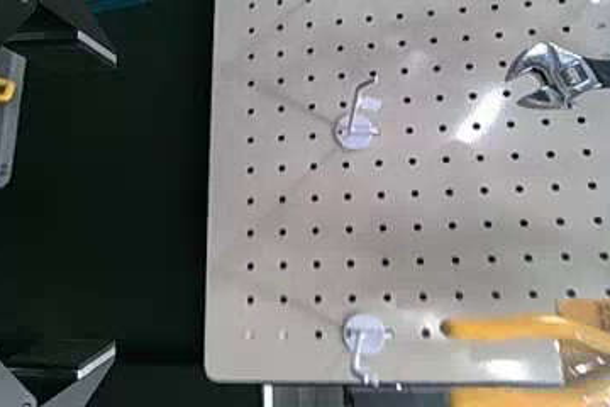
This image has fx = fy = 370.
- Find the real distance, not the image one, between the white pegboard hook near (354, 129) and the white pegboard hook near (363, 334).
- 6.9 inches
